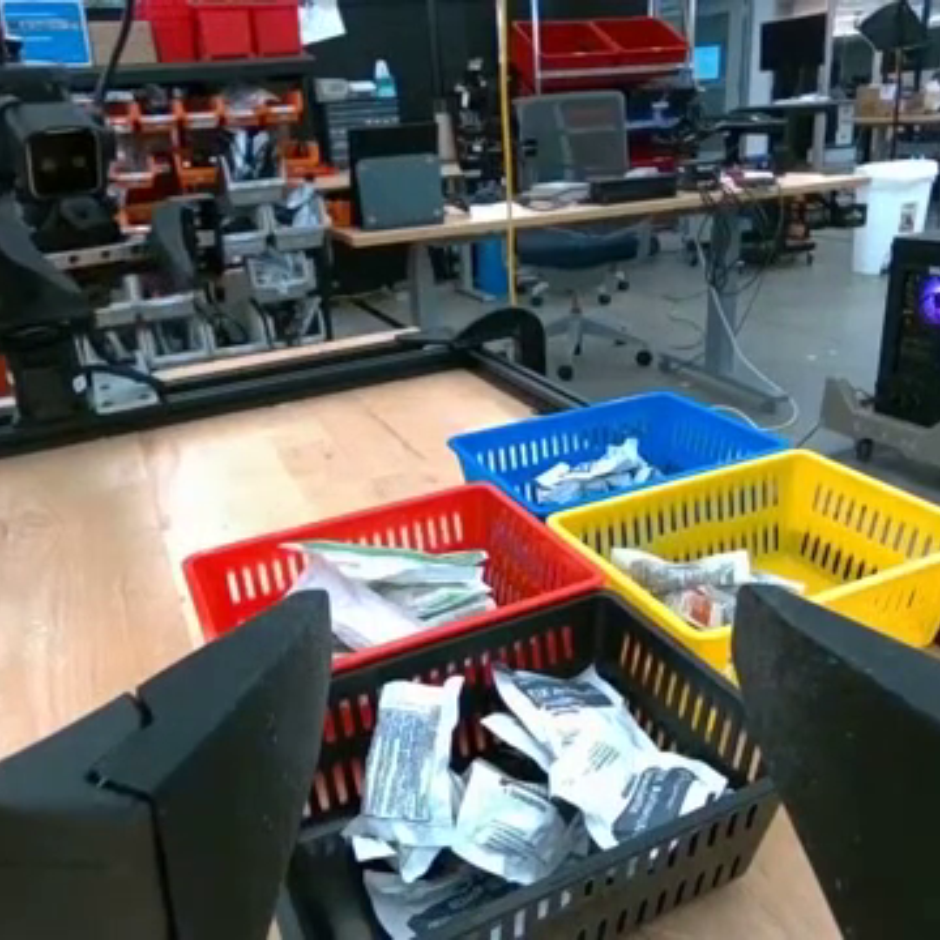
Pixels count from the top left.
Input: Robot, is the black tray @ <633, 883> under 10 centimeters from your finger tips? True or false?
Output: False.
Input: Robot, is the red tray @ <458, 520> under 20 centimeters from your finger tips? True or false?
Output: False.
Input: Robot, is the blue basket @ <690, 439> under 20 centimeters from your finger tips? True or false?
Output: False.
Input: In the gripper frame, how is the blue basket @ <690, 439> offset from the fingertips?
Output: Right: 13.3 centimeters, down: 10.0 centimeters, forward: 38.3 centimeters.
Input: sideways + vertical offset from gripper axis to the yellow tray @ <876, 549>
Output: Right: 18.6 centimeters, down: 11.2 centimeters.
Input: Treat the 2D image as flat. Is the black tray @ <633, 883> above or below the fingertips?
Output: Below.
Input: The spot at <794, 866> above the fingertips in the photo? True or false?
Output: False.
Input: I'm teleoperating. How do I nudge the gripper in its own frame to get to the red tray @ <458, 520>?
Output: Left: 0.5 centimeters, down: 11.2 centimeters, forward: 29.1 centimeters.
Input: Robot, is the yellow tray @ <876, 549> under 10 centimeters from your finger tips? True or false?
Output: False.
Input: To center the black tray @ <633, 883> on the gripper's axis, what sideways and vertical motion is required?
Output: Right: 4.2 centimeters, down: 13.6 centimeters.
